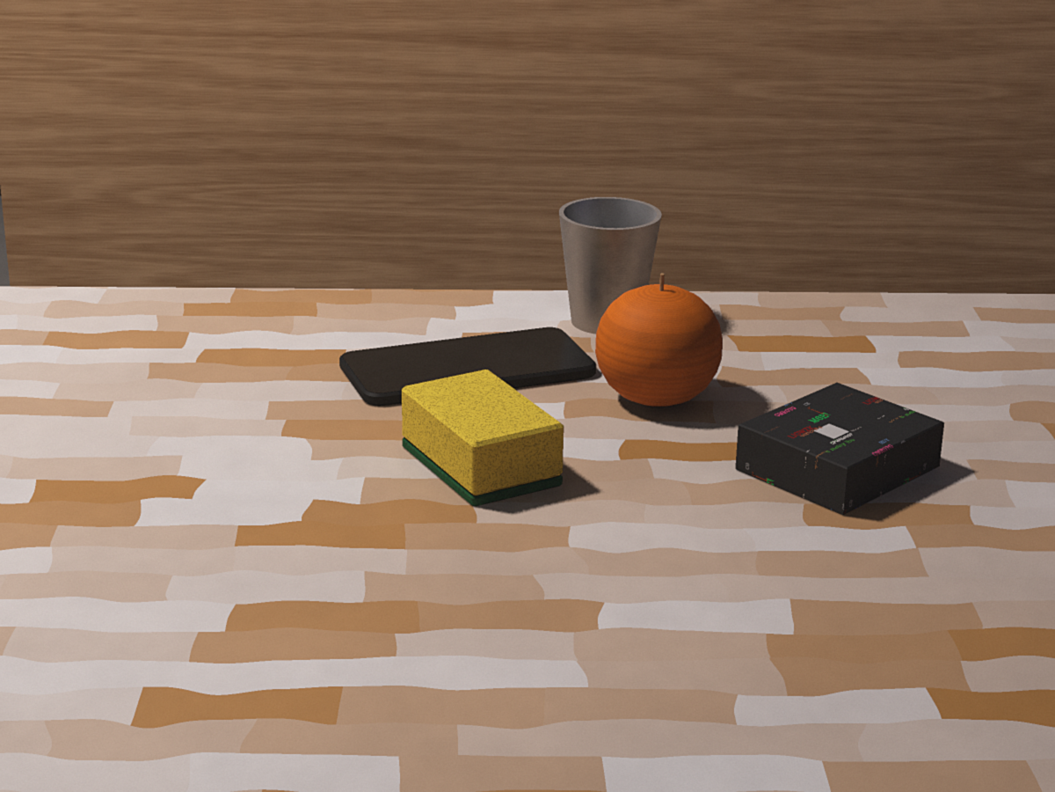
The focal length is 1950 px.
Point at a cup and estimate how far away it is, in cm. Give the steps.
Location: (606, 253)
Edges: (565, 268), (652, 259)
Apparent size = √((652 − 565)² + (268 − 259)²) = 87 px
Actual size ≈ 5.7 cm
Distance from the camera = focal length × actual size ÷ apparent size = 1950 × 5.7 ÷ 87 = 127.8 cm
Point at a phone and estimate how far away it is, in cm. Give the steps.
Location: (468, 355)
Edges: (349, 380), (584, 351)
Apparent size = √((584 − 349)² + (380 − 351)²) = 237 px
Actual size ≈ 15.1 cm
Distance from the camera = focal length × actual size ÷ apparent size = 1950 × 15.1 ÷ 237 = 124.2 cm
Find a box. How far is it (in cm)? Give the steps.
Location: (839, 447)
Edges: (755, 417), (917, 477)
Apparent size = √((917 − 755)² + (477 − 417)²) = 173 px
Actual size ≈ 9.5 cm
Distance from the camera = focal length × actual size ÷ apparent size = 1950 × 9.5 ÷ 173 = 107.1 cm
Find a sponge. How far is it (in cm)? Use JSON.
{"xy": [482, 436], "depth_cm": 103.4}
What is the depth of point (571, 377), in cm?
119.6
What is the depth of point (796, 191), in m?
1.637
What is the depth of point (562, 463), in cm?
106.1
